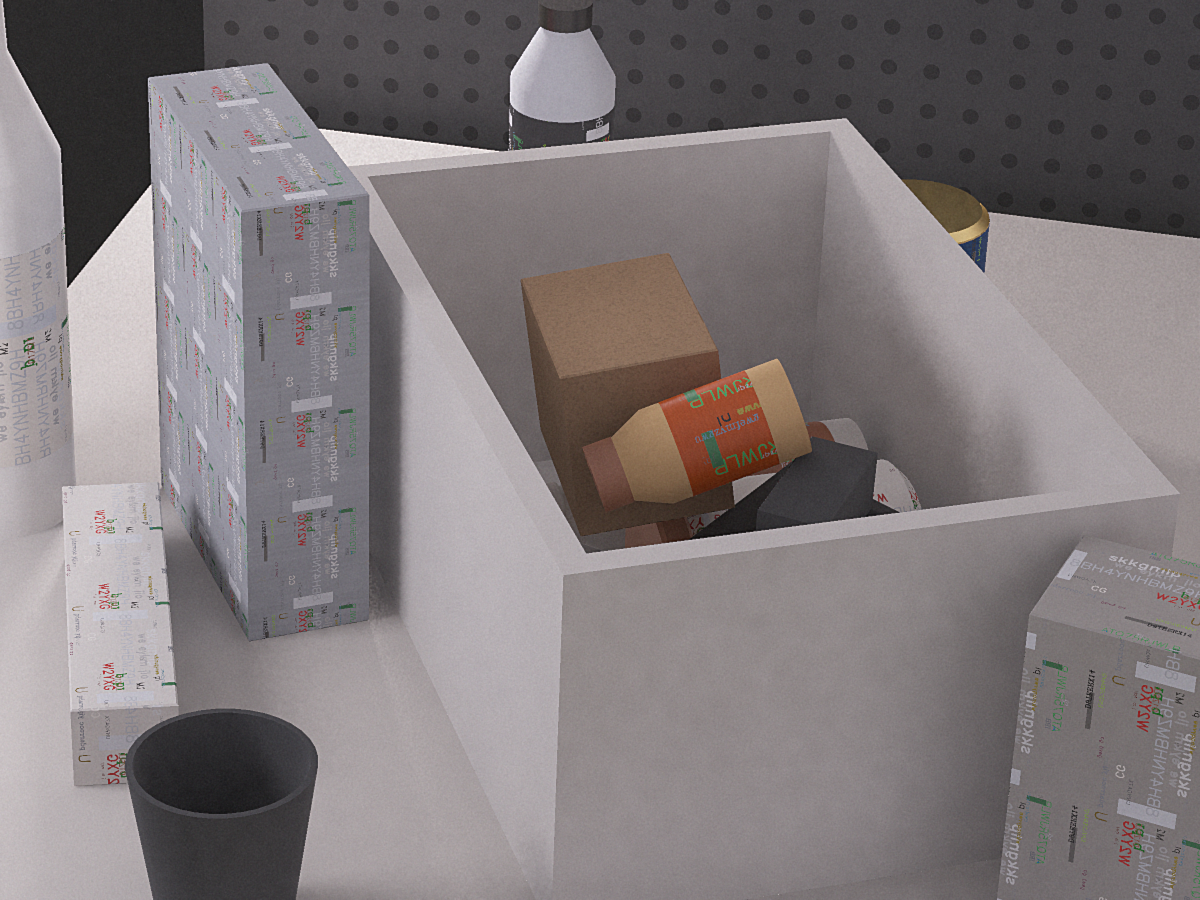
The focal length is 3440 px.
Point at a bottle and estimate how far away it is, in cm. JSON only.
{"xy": [701, 439], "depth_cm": 146.0}
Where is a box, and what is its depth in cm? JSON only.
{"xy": [116, 624], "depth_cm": 151.5}
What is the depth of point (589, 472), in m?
1.510
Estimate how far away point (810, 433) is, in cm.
164.8
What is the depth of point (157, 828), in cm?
133.7
